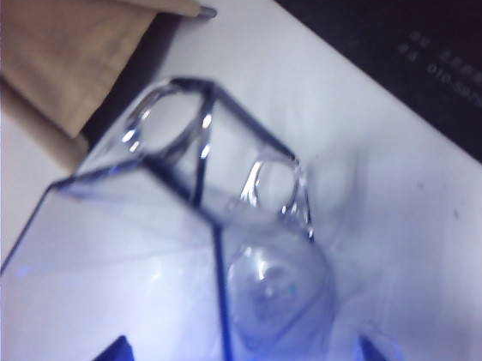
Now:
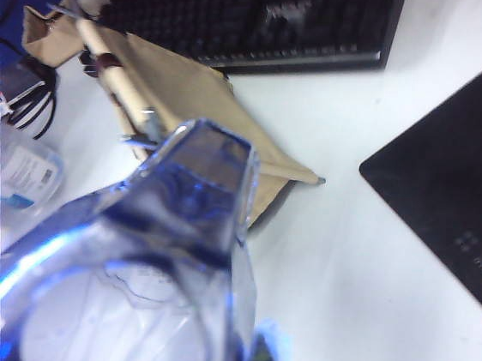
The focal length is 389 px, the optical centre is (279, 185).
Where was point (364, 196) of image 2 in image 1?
[268, 21]
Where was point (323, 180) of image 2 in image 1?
[213, 11]
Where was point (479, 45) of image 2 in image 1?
out of view
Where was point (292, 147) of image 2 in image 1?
out of view
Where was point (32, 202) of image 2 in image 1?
out of view
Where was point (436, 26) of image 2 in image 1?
out of view
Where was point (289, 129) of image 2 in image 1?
out of view
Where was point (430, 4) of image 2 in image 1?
out of view
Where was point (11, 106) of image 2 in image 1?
out of view
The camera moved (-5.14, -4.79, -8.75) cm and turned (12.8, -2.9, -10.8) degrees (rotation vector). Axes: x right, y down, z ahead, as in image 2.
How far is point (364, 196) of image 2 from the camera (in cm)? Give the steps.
Same point in image 1: (268, 21)
Lens distortion: small
With the camera's turn undone = (268, 21) rotated by (-12.8, 2.9, 10.8) degrees = (309, 118)
Parallax in y = 118 - 196 = -78 px
Pixels from centre = 118 - 185 = -67 px
Depth = (focal length × move down - pixels from centre × move ahead) / parallax = (389 × (-4.79) - (-67) × (-8.75)) / (-78) = (-1863.31 - 586.25) / (-78) = -2449.56 / (-78) = 31.4 cm
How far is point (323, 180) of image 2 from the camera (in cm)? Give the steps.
Same point in image 1: (213, 11)
Lens distortion: small
With the camera's turn undone = (213, 11) rotated by (-12.8, 2.9, 10.8) degrees = (260, 101)
Parallax in y = 101 - 180 = -79 px
Pixels from centre = 101 - 185 = -84 px
Depth = (focal length × move down - pixels from centre × move ahead) / parallax = (389 × (-4.79) - (-84) × (-8.75)) / (-79) = (-1863.31 - 735) / (-79) = -2598.31 / (-79) = 32.9 cm
